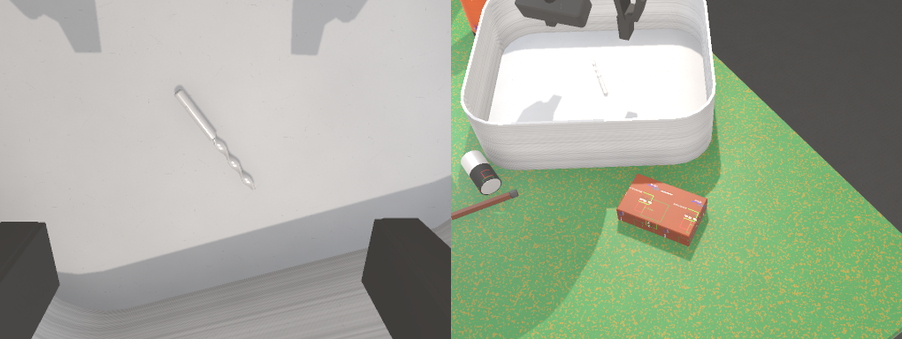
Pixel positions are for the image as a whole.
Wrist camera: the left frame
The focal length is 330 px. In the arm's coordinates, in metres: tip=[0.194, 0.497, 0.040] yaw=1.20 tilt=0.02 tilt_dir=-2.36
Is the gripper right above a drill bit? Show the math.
Drill bit: pixel (212, 134)
Going straight down, the gripper lands at: (213, 129)
Error right in the image ≈ -0.001 m
Error up in the image ≈ -0.001 m
Image right, in the arm's axes = (cos(yaw), sin(yaw)) = (cos(1.20), sin(1.20)) = (0.362, 0.932)
Image up, in the arm's axes = (-sin(yaw), cos(yaw)) = (-0.932, 0.362)
Move = error right * image right + error up * image up = -0.001 * (0.362, 0.932) + (-0.001) * (-0.932, 0.362) = (0.001, -0.001) m
Goal = tip + move = (0.194, 0.497) + (0.001, -0.001) = (0.195, 0.496) m
Distance to move = sqrt(0.001^2 + (-0.001)^2) = 0.001 m
Lined up (within 0.02 m)? 0.001 < 0.02, so yes
